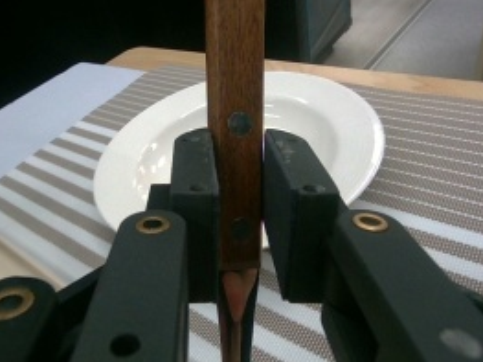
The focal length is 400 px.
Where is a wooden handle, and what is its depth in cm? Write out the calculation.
Location: (239, 186)
Edges: (208, 111), (261, 111)
Apparent size = 261 - 208 = 53 px
True size: about 1.3 cm
Distance from the camera = focal length * true size / apparent size = 400 * 1.3 / 53 = 9.8 cm
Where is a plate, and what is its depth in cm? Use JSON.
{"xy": [313, 109], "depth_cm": 32.4}
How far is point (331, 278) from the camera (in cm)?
7.7
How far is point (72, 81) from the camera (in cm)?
55.4
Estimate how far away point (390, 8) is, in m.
2.307
